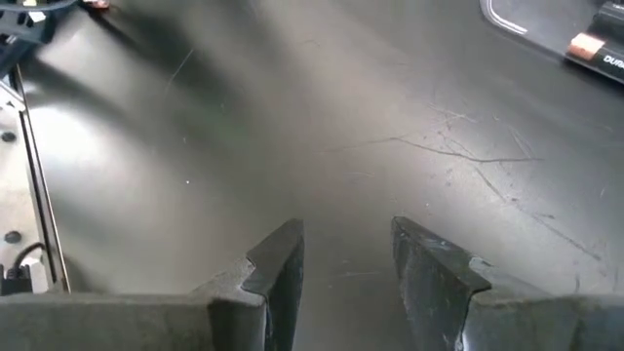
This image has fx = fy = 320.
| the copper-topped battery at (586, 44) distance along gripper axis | 9.3cm |
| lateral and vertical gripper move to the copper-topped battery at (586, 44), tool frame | right: 14.1cm, up: 6.4cm |
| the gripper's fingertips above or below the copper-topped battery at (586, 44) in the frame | below |
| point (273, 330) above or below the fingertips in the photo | below |
